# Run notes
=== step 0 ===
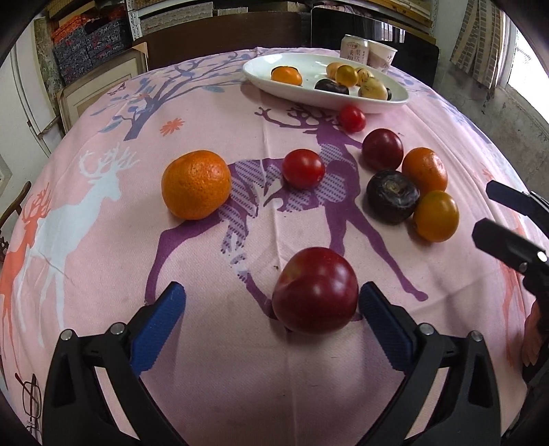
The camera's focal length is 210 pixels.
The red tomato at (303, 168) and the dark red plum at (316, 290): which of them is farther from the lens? red tomato
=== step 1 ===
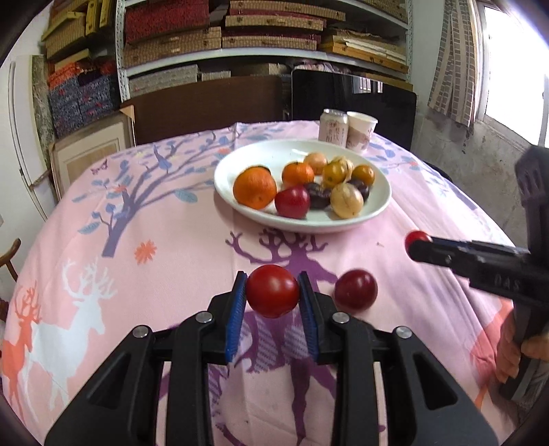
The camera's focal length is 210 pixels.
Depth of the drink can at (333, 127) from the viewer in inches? 15.4
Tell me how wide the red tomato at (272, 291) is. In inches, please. 1.1
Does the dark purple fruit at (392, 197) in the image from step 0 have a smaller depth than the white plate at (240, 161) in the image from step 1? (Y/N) Y.
